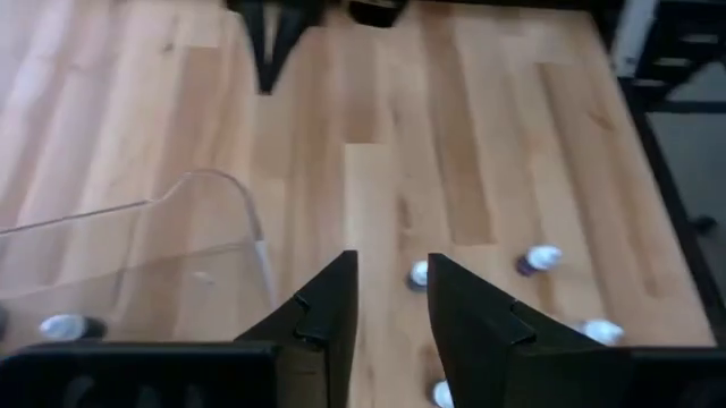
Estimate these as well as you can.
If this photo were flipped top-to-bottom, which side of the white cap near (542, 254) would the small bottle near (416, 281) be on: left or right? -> Left
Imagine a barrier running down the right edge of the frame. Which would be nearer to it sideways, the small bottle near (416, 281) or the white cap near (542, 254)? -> The white cap
